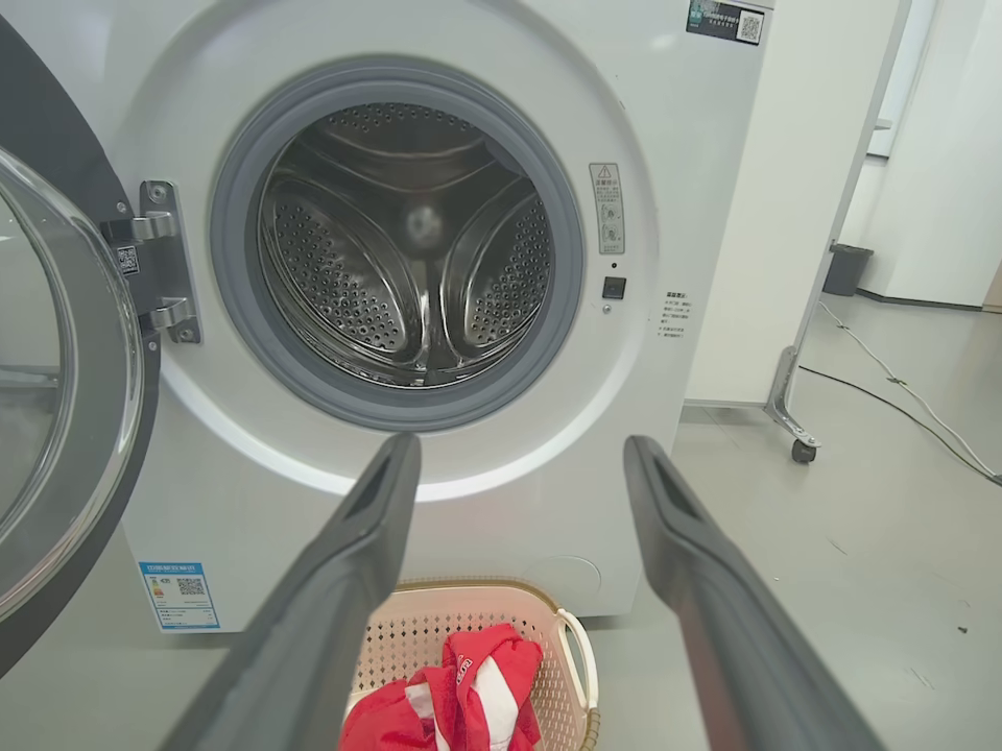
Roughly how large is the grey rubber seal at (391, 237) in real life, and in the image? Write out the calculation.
Physical size ≈ 34.2 cm
Edges: (259, 105), (535, 381)
Apparent size = √((535 − 259)² + (381 − 105)²) = 390 px
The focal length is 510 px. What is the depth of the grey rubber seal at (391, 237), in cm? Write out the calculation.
Depth = focal length × physical size / apparent size = 510 × 34.2 / 390 = 44.7 cm
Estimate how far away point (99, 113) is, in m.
0.379
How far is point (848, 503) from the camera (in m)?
1.067
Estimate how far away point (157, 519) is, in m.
0.533
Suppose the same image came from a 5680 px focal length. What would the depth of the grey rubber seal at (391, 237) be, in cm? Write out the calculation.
Depth = focal length × physical size / apparent size = 5680 × 34.2 / 390 = 498.1 cm
